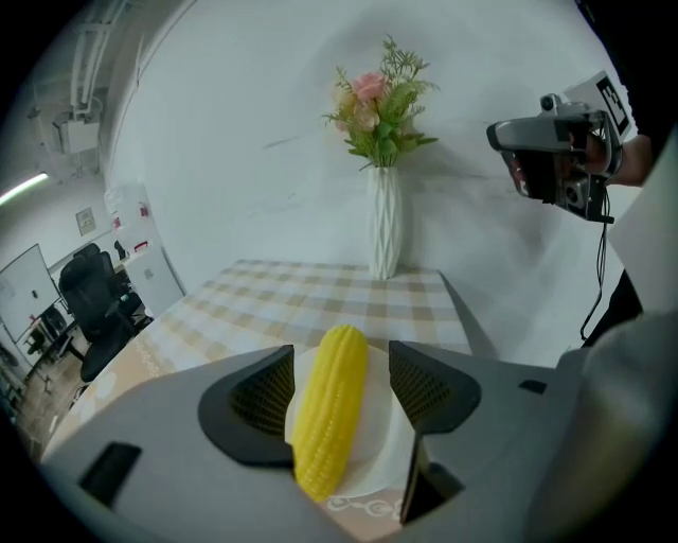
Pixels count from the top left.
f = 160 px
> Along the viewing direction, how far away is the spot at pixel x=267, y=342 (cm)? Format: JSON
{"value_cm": 21.0}
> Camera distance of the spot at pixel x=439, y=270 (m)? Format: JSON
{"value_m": 0.336}
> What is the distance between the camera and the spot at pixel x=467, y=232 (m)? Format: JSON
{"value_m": 0.283}
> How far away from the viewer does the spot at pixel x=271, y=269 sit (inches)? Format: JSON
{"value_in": 16.3}
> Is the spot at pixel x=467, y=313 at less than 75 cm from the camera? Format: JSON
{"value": true}
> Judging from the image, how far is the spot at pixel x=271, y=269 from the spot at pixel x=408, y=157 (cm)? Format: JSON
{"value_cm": 41.3}
